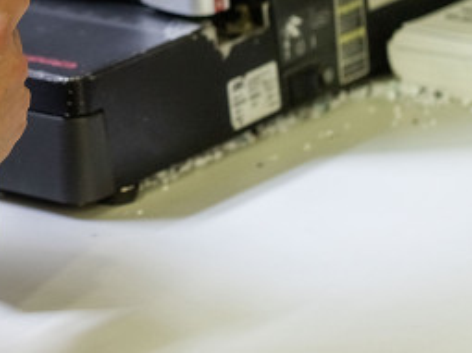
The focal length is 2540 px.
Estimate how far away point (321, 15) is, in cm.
180.0
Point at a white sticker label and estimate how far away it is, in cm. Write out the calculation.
Pixel: (254, 95)
Opposite edges: (232, 122), (276, 63)
Size in pixels = √((276 − 232)² + (122 − 63)²) = 74 px
True size ≈ 5.1 cm
Depth = focal length × true size ÷ size in pixels = 2540 × 5.1 ÷ 74 = 175.1 cm
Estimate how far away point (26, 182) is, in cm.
169.4
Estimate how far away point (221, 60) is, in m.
1.73
